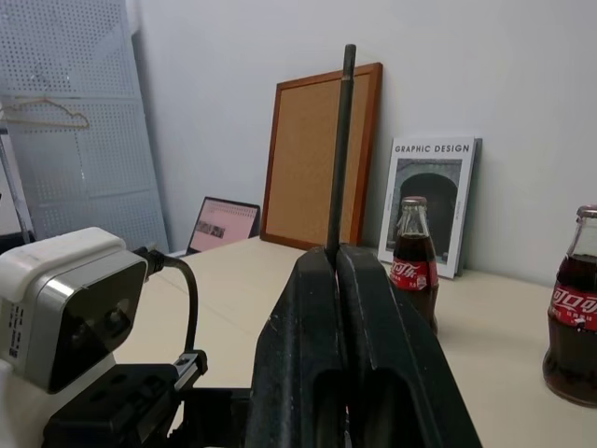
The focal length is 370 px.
[request] How far away does point (554, 318) sit from the point where this was shot?
Options: 0.345 m | 0.539 m | 0.843 m
[reply] 0.345 m
[request] How far away does point (483, 261) sit from the point where this was shot?
Options: 0.653 m | 0.413 m
[reply] 0.653 m
[request] How far away does point (349, 239) sit from the point where this was shot?
Options: 0.393 m | 0.756 m
[reply] 0.756 m
[request] How far away does point (391, 173) sit from the point where this was shot?
Options: 0.716 m | 0.208 m | 0.314 m | 0.474 m
[reply] 0.716 m
[request] How far away does point (454, 283) sit from the point where this was shot?
Options: 1.211 m | 0.615 m | 0.312 m
[reply] 0.615 m
[request] How far away does point (63, 242) sit from the point where this was shot?
Options: 0.130 m | 0.215 m
[reply] 0.130 m
